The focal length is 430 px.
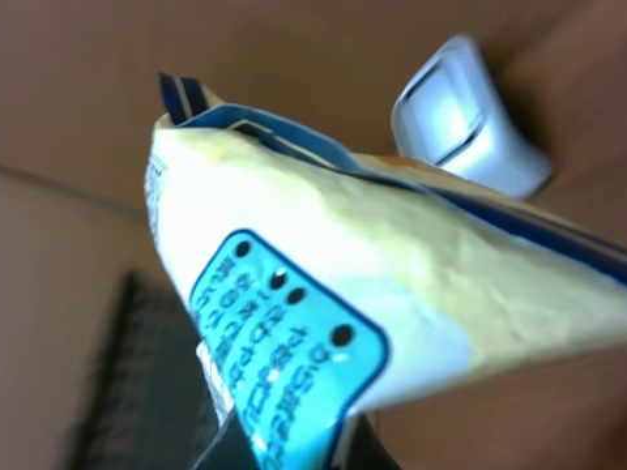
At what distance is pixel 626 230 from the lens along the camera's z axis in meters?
0.28

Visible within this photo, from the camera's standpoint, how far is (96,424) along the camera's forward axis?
0.55 m

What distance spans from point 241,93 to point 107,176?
0.43 m

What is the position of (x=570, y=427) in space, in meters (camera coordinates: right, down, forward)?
(0.161, 0.121, 0.270)

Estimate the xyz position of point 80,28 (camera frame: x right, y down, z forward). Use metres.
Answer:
(-0.263, -0.234, 0.463)

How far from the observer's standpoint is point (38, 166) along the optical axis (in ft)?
2.70

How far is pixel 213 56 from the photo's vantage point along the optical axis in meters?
0.48

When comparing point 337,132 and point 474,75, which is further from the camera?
point 337,132

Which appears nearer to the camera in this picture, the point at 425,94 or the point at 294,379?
the point at 294,379

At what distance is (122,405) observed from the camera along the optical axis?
0.58 m

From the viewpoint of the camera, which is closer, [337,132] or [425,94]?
[425,94]

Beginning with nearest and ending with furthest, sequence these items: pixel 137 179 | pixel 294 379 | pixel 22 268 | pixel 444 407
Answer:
1. pixel 294 379
2. pixel 444 407
3. pixel 137 179
4. pixel 22 268

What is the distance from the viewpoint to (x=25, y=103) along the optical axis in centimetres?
62.0

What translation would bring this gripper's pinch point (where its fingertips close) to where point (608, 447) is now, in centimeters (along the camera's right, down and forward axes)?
(17.3, 8.8, 15.4)

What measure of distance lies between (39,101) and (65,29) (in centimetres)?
19.3

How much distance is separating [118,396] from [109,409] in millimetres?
19

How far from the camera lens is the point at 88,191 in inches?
35.85

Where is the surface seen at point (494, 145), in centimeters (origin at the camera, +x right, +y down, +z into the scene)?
(13.5, -6.7, 32.1)

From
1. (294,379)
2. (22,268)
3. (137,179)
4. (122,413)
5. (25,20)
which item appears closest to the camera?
(294,379)

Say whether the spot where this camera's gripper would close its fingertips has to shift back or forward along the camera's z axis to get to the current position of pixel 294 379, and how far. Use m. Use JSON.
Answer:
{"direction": "back", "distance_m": 0.022}

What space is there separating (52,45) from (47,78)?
0.08 meters

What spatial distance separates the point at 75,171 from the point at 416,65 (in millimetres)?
695

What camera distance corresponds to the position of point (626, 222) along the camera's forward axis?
0.28 meters

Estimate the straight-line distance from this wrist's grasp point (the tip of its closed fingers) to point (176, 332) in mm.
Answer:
614

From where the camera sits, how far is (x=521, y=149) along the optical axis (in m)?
0.32

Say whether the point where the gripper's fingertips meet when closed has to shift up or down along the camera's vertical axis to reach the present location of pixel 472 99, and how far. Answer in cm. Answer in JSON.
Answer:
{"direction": "up", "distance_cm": 14.0}

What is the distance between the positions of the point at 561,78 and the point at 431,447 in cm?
33.0
